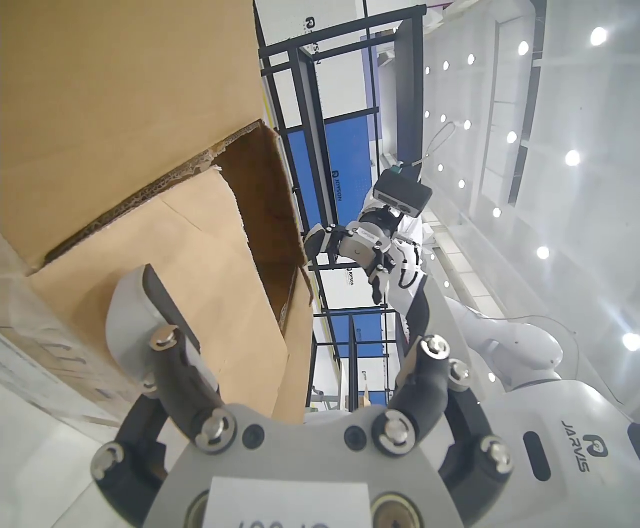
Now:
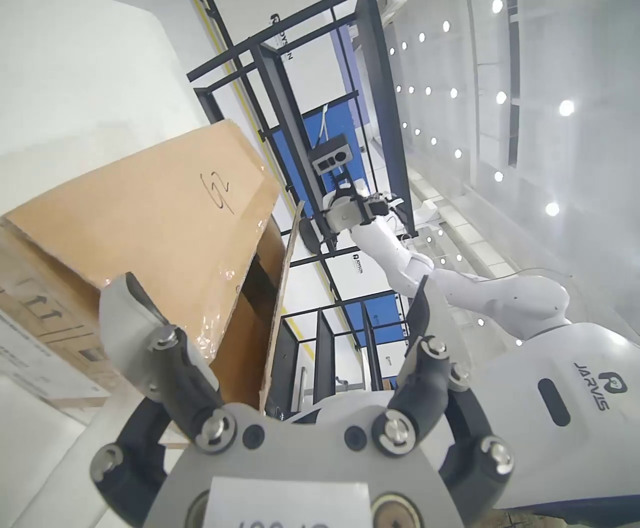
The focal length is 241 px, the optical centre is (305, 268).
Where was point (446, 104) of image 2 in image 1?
[458, 134]
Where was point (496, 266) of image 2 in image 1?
[481, 298]
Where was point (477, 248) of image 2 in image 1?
[465, 278]
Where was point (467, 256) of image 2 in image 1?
[454, 284]
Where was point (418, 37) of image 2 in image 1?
[443, 65]
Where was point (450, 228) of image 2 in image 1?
[442, 255]
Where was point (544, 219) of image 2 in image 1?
[535, 261]
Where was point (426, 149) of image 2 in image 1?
[432, 174]
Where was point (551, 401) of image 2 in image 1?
[535, 455]
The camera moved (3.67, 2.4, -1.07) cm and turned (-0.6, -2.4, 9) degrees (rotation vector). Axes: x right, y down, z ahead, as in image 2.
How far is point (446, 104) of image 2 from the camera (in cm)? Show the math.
Match in image 1: (458, 134)
Lens distortion: too large to triangulate
Estimated depth ≈ 446.6 cm
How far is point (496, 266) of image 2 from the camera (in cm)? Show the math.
Match in image 1: (481, 298)
Lens distortion: too large to triangulate
Estimated depth ≈ 439.0 cm
